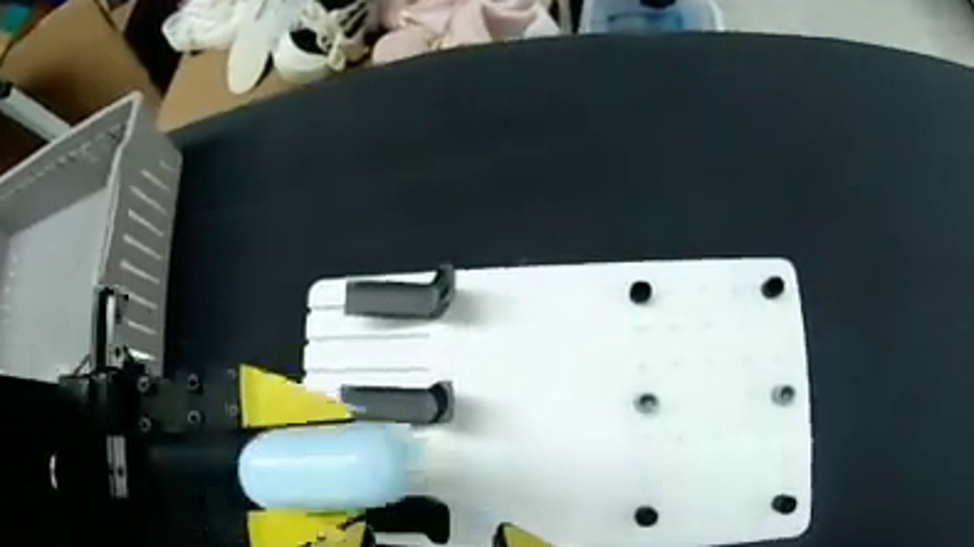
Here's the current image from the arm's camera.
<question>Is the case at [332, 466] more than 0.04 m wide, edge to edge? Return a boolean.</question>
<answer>false</answer>
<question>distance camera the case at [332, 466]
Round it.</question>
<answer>0.13 m</answer>
